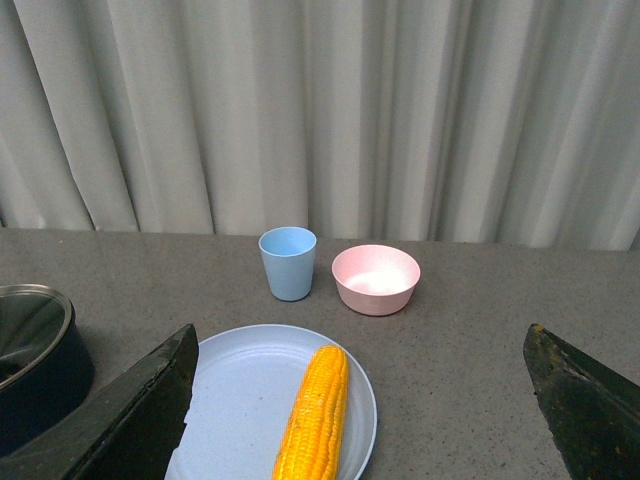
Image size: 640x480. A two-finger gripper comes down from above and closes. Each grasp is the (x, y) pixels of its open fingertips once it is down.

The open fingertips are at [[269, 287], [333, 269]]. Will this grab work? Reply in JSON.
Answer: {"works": false, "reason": "slips"}

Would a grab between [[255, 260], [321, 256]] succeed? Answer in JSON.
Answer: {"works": true}

